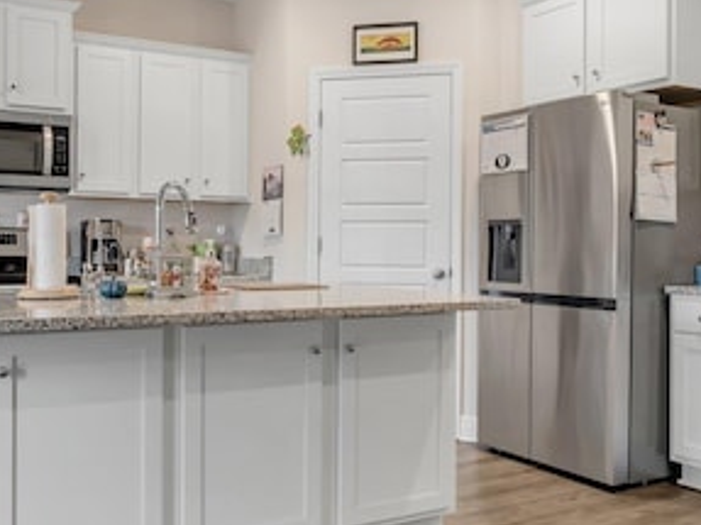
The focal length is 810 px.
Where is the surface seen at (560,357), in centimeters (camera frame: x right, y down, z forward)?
(104, 47, 398)

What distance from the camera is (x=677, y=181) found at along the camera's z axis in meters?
3.87

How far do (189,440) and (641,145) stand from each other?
2.49 meters

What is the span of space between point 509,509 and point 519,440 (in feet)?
2.60

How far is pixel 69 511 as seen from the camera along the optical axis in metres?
2.28

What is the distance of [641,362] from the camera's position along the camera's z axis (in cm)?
378

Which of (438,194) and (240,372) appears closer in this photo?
(240,372)

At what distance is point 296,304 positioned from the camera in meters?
2.55

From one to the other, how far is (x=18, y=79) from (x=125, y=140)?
2.37ft

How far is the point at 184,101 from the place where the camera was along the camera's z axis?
17.2ft

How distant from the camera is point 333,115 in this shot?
4.90 meters

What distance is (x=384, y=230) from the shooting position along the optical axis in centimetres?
483

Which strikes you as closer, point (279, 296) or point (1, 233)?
point (279, 296)

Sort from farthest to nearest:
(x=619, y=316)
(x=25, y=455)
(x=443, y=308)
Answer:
(x=619, y=316) → (x=443, y=308) → (x=25, y=455)

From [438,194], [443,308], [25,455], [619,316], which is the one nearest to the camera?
[25,455]

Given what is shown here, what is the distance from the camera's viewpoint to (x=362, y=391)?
110 inches

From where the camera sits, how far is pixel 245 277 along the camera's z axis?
5.30 meters

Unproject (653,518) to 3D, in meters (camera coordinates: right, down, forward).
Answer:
(1.26, 1.06, 3.35)

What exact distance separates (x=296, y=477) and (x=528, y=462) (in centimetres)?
194

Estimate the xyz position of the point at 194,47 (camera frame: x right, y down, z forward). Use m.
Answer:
(-1.04, -1.43, 5.35)

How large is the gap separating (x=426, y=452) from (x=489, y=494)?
0.90 meters

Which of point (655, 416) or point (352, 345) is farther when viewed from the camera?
point (655, 416)

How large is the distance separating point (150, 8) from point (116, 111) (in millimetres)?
904
